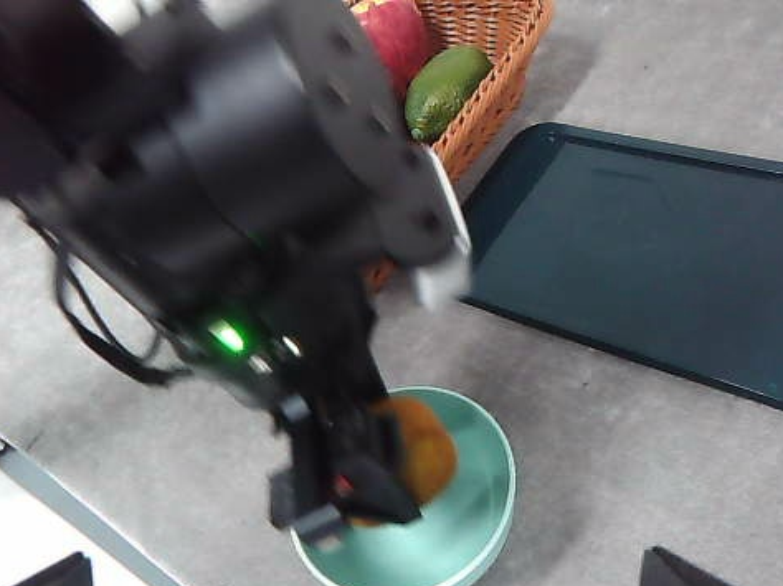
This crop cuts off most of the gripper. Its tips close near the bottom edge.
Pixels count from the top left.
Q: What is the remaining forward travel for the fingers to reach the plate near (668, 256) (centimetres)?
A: Roughly 35.2 centimetres
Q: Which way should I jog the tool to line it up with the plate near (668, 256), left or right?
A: Right
